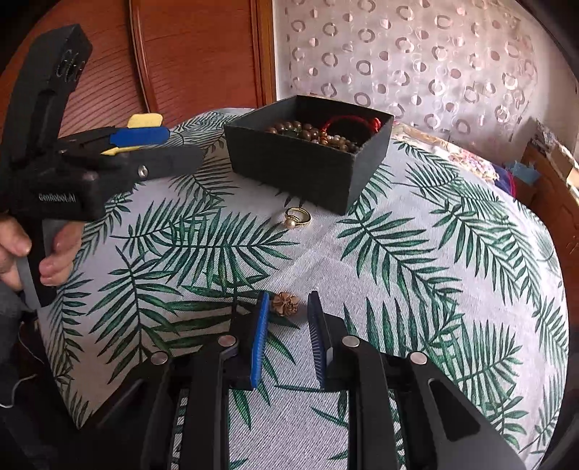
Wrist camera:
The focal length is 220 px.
<question>please estimate depth for the spot at [212, 127]
Answer in a sentence.</question>
<answer>The camera is 34 cm from the spot at [212, 127].</answer>
<question>please estimate depth for the spot at [340, 259]
Answer in a sentence.</question>
<answer>The camera is 15 cm from the spot at [340, 259].</answer>
<question>please estimate depth for the spot at [407, 146]
Answer in a sentence.</question>
<answer>The camera is 27 cm from the spot at [407, 146].</answer>
<question>please estimate depth for the spot at [246, 179]
Answer in a sentence.</question>
<answer>The camera is 22 cm from the spot at [246, 179].</answer>
<question>please estimate depth for the spot at [372, 65]
Answer in a sentence.</question>
<answer>The camera is 134 cm from the spot at [372, 65].</answer>
<question>please estimate depth for the spot at [186, 238]
Answer in a sentence.</question>
<answer>The camera is 17 cm from the spot at [186, 238].</answer>
